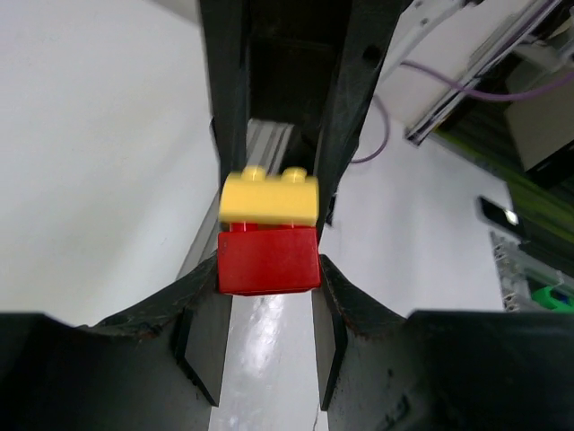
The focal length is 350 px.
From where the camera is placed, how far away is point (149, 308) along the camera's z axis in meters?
0.084

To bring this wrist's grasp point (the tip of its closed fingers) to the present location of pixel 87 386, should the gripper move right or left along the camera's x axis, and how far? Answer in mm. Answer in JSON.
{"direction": "left", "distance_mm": 19}

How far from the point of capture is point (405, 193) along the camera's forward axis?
734mm

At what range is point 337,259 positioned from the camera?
0.562m

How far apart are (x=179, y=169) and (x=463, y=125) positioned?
133.73 inches

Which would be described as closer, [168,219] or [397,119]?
[168,219]

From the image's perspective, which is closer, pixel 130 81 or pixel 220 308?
pixel 220 308

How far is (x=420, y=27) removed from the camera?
1.442 feet

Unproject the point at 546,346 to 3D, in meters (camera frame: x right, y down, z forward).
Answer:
(0.024, 0.012, 0.032)

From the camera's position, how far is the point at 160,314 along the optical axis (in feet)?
0.259

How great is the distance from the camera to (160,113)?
1.866 ft

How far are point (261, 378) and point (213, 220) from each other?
0.222m

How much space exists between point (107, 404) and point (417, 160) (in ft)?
2.806

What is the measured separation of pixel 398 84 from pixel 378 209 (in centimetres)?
31.1

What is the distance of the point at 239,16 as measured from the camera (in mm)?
131

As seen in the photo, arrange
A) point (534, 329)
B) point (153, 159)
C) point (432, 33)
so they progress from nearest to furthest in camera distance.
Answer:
1. point (534, 329)
2. point (153, 159)
3. point (432, 33)

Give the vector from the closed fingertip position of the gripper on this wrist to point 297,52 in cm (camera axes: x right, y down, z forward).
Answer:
(1.1, -9.4, 1.3)

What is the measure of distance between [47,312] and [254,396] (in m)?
0.239

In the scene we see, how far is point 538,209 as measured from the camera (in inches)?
118.54

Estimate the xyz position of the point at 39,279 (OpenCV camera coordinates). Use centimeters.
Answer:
(-26.5, 6.5, 37.3)

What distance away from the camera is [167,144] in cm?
54.2

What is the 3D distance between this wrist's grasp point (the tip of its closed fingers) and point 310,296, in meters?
0.364

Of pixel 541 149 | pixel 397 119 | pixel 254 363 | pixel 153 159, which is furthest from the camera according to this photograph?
pixel 541 149

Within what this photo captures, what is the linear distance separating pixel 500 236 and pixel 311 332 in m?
0.569

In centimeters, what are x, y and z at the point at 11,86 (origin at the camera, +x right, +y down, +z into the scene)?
(-38.0, -18.2, 48.0)

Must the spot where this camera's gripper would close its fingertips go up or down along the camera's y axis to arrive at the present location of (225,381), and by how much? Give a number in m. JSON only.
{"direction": "down", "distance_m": 0.165}

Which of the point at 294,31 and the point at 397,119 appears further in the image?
the point at 397,119
